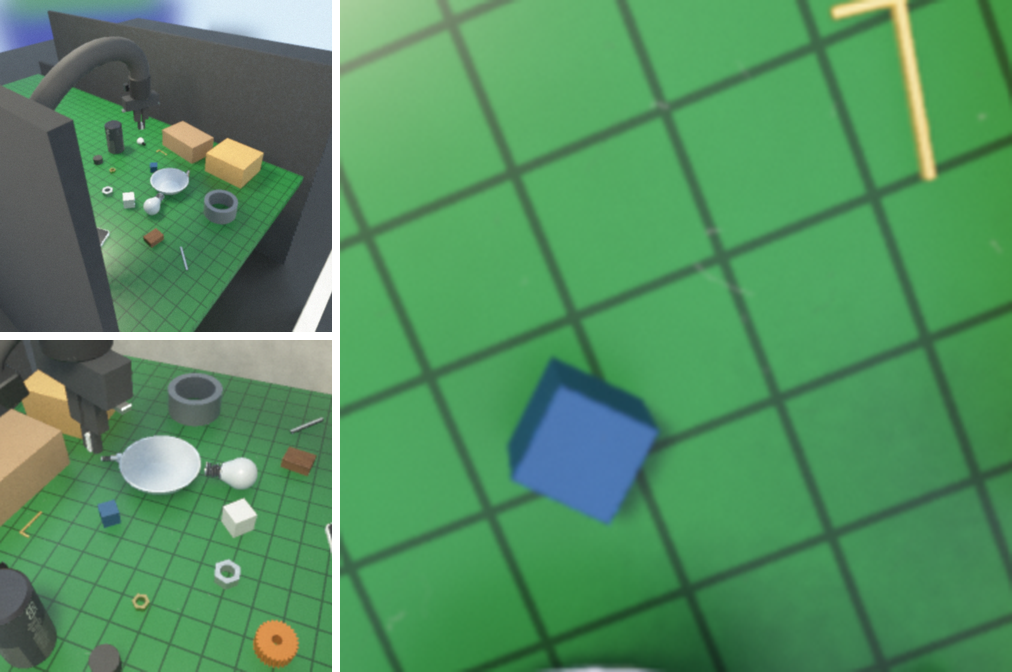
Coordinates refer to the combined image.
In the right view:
what depth is the hex key @ (905, 64) at
[millimetres] Leave out the unit.
Answer:
286
What depth does the camera see the block @ (579, 441) at? [millimetres] Leave out the unit.
Answer:
269
From where this photo was taken, how far away is point (787, 227)? [millimetres] Leave out the unit.
Answer:
294
So how far away from us is point (431, 510) in this picture? [millimetres] Leave out the unit.
Answer:
295
Quick one: depth of point (745, 330)? [millimetres] Leave out the unit.
Answer:
298
Kindly provide the distance between the block @ (579, 441) and the hex key @ (905, 64). [millimetres] Leave out the unit.
Answer:
123
